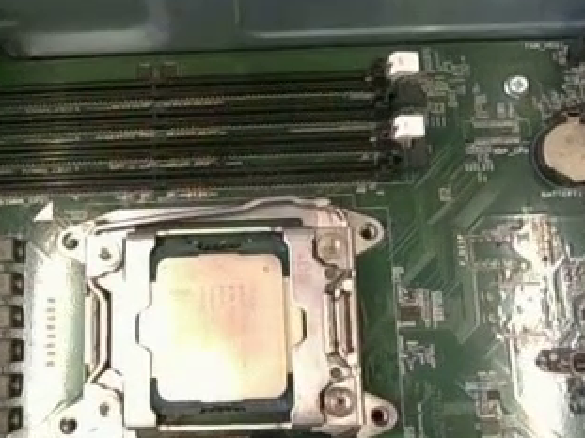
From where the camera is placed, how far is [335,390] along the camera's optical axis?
0.734 ft

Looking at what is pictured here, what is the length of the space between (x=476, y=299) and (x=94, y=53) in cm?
14.8

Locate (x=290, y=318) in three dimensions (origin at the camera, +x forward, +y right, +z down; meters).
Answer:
(0.227, -0.001, 0.030)

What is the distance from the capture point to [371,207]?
0.789ft

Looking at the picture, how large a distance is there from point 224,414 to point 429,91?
12.2 cm

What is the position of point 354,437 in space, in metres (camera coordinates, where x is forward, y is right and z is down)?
(0.225, 0.018, 0.064)

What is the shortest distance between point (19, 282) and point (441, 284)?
0.432 feet

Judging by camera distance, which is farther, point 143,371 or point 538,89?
point 538,89

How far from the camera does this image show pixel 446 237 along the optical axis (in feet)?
0.787

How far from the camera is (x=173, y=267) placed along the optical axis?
0.742 feet

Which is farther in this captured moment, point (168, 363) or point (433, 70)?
point (433, 70)

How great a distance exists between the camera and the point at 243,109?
24.1 cm

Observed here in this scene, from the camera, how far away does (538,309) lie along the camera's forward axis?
0.779 feet

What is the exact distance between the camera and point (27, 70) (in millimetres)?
243

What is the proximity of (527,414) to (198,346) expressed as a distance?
0.101 metres

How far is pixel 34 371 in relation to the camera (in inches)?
8.93

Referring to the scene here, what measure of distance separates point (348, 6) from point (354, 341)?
0.331ft

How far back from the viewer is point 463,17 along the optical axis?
23.8 centimetres

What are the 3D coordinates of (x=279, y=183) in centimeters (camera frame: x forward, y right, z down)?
(23.8, -0.4, -1.1)
